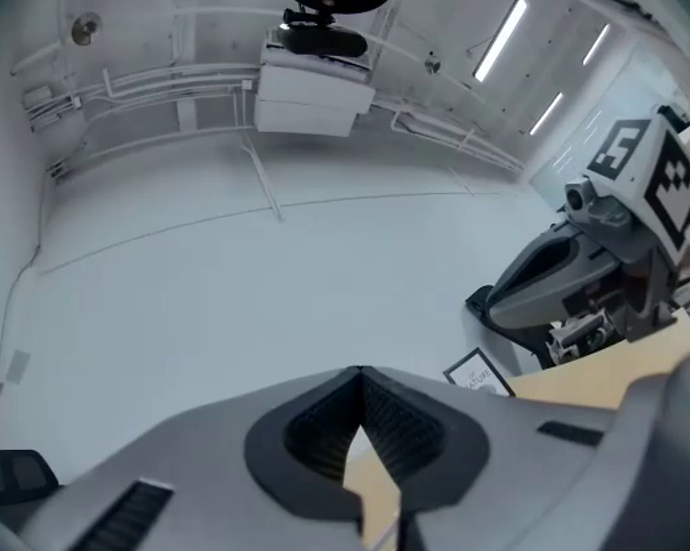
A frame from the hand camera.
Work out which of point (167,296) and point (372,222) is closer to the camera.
point (167,296)
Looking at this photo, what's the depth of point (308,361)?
0.80 m
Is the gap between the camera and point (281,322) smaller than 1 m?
yes
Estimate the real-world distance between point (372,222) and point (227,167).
1.13 m
